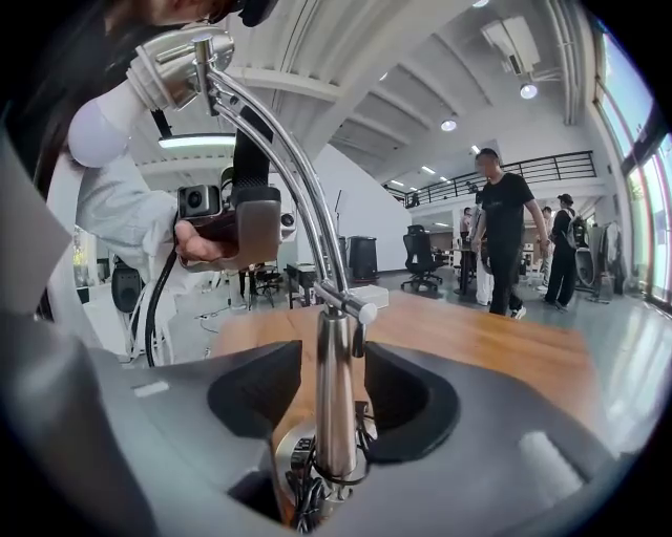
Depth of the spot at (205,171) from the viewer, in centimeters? That's 282 centimeters.
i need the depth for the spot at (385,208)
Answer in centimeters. 452 centimeters, roughly.
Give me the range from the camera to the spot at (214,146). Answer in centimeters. I'd estimate 208 centimeters.
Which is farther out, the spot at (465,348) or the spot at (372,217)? The farther one is the spot at (372,217).
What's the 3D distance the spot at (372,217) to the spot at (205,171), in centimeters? Somewhere around 444 centimeters.
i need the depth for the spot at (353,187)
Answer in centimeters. 387 centimeters.
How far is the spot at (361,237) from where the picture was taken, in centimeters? The spot at (361,237) sits about 359 centimeters away.
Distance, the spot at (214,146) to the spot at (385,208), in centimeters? They're about 451 centimeters apart.
